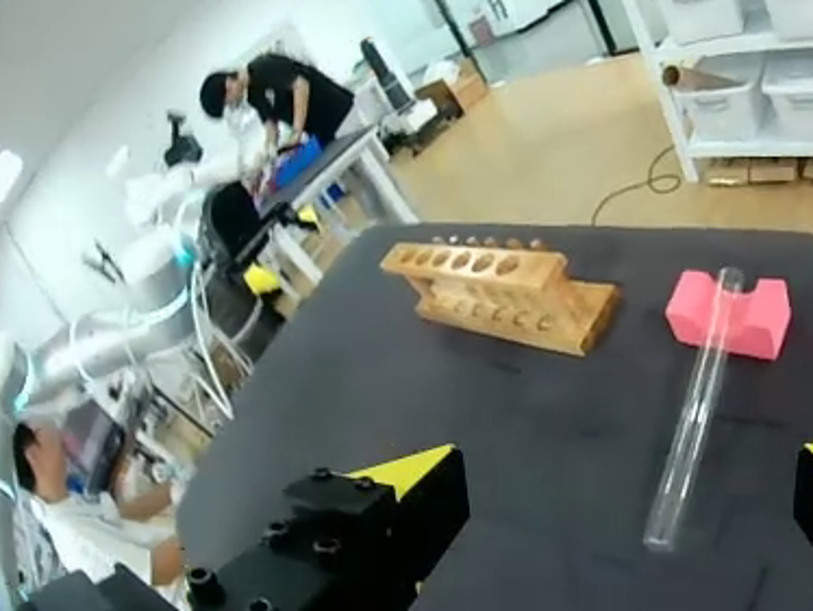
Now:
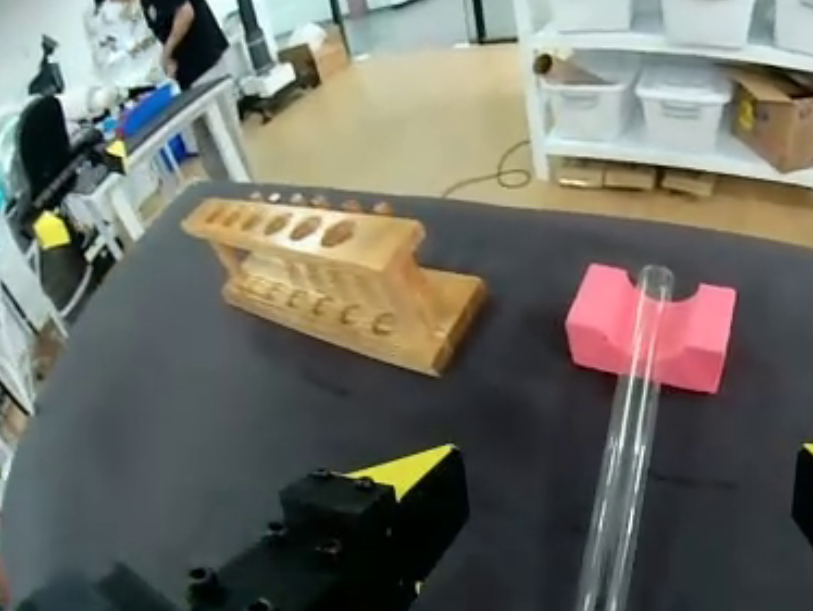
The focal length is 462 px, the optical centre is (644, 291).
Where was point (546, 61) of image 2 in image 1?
[673, 73]
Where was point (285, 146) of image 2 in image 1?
[440, 176]
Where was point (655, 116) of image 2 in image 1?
[785, 110]
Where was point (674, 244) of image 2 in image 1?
[762, 246]
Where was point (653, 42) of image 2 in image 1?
[766, 41]
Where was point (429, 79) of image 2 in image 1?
[569, 97]
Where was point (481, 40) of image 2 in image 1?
[612, 52]
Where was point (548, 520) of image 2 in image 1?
[652, 448]
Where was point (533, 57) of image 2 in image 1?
[660, 69]
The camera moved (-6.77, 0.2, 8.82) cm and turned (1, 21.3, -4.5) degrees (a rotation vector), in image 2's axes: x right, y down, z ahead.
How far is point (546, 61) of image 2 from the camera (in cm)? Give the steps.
Same point in image 1: (673, 73)
Lens distortion: too large to triangulate
Estimated depth ≈ 133.2 cm
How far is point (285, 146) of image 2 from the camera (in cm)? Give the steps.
Same point in image 1: (440, 176)
Lens distortion: too large to triangulate
Estimated depth ≈ 211.9 cm
